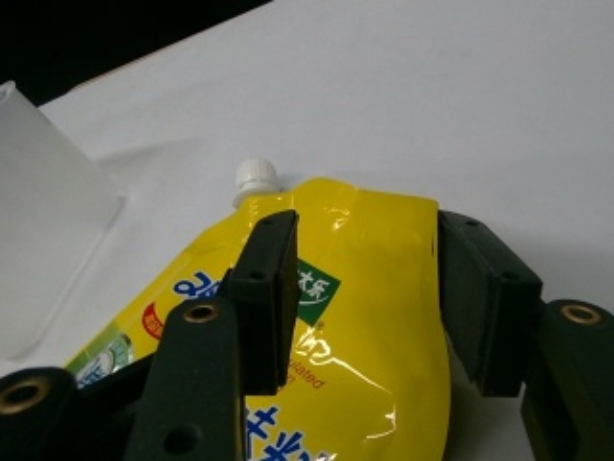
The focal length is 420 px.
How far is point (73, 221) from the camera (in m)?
0.26
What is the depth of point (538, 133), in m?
0.16
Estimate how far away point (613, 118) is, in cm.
14.7
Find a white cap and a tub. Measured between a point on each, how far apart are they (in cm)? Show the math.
White cap: pixel (258, 177), depth ≈ 20.0 cm
Tub: pixel (0, 219), depth ≈ 22.0 cm
Offset across the image ≈ 14.2 cm
Depth offset = 22.0 - 20.0 = 2.0 cm
Straight-line distance = √(offset across the image² + depth offset²) = √(14.2² + 2.0²) = 14.3 cm
